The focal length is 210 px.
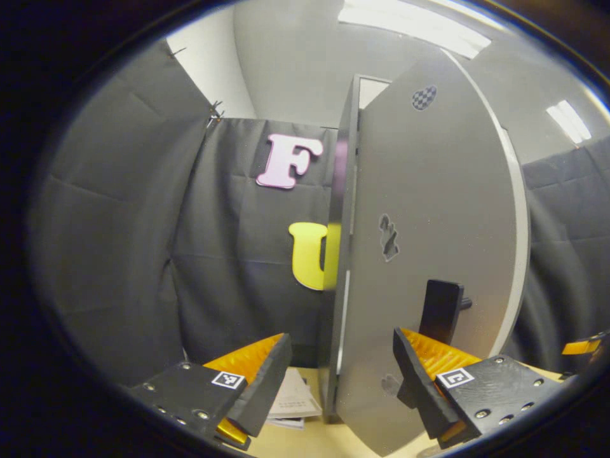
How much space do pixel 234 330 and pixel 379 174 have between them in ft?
2.816

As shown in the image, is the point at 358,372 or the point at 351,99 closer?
the point at 358,372

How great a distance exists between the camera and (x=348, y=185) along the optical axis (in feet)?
1.175

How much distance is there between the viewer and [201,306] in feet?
2.393

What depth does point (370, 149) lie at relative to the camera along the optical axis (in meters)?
0.330

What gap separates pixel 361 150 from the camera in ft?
1.214

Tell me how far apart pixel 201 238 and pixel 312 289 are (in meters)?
0.547

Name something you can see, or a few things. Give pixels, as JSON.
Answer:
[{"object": "black handle", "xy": [441, 310]}]

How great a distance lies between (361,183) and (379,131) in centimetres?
11.4

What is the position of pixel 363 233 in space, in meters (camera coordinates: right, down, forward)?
(0.094, 0.008, 0.321)

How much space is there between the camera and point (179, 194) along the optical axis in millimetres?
787

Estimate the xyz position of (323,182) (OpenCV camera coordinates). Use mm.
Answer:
(90, -264, 997)

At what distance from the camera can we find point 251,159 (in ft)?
3.163

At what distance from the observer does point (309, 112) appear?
2086 millimetres

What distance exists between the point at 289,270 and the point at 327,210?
362 mm

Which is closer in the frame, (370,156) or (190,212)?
(370,156)

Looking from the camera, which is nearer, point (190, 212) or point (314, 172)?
point (190, 212)

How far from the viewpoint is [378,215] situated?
0.282m
